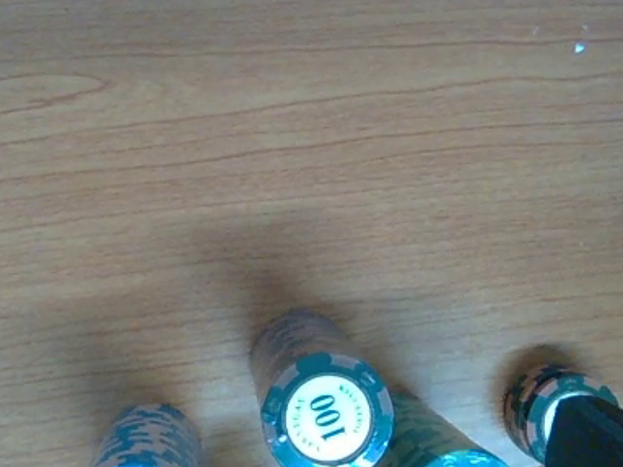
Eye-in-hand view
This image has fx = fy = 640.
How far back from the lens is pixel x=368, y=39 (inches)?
10.4 in.
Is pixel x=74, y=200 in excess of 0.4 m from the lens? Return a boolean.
False
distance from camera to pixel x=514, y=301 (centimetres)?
27.5 cm.
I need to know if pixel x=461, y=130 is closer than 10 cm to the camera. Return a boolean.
False
